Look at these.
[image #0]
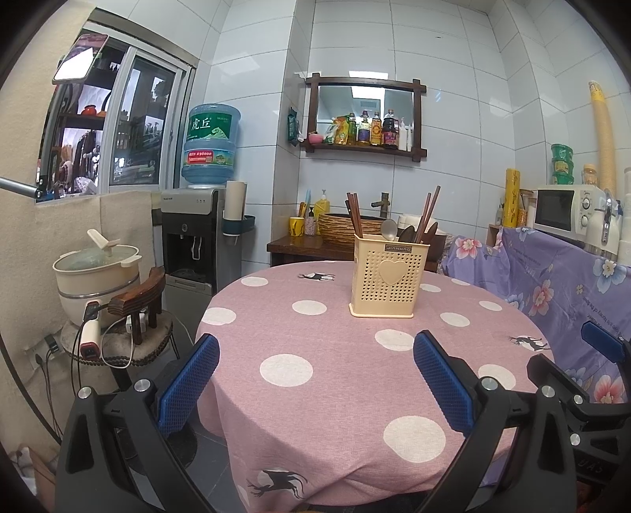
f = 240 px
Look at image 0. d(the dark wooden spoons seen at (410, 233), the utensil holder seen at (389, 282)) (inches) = 5
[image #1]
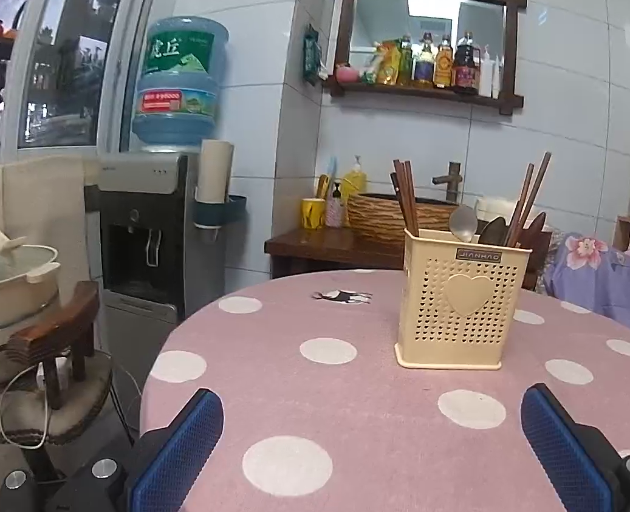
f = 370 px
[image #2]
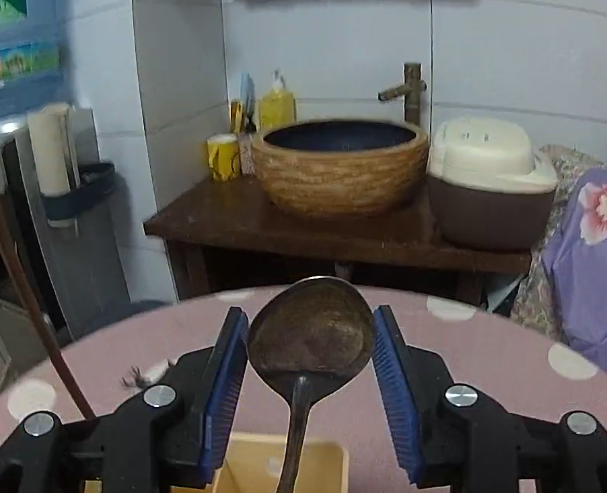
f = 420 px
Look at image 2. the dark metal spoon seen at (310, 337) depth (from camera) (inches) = 5
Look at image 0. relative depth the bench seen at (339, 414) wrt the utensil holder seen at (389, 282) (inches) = -9
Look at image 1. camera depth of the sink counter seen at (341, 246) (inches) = 42
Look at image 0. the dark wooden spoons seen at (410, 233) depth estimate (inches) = 19
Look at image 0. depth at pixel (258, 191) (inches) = 45
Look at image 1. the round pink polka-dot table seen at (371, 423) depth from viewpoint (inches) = 12
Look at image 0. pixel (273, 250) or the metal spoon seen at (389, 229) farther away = pixel (273, 250)
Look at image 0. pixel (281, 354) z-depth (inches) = 13
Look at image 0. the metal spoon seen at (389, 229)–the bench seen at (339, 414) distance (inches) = 14
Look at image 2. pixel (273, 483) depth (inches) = 9
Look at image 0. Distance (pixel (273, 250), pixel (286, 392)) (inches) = 36
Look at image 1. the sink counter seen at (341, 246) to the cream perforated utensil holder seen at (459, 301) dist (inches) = 27
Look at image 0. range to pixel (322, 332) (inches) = 16
